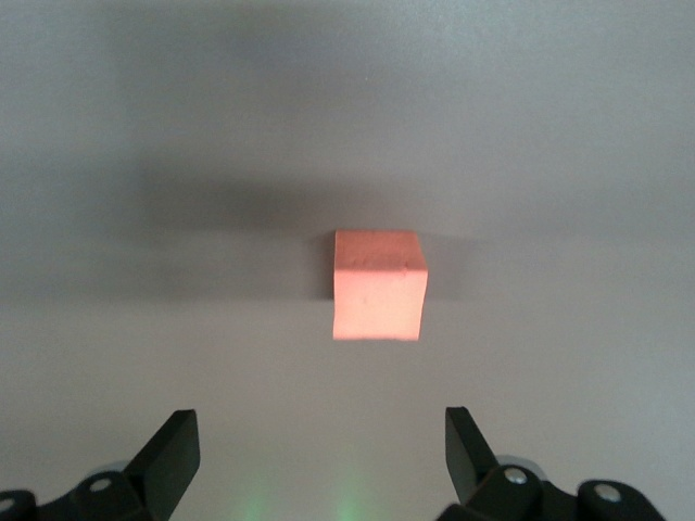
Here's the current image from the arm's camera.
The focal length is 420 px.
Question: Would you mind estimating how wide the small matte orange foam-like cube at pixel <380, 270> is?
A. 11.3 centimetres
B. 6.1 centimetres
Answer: B

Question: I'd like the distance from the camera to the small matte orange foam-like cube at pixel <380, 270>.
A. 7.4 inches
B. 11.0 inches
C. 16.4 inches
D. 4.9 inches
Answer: B

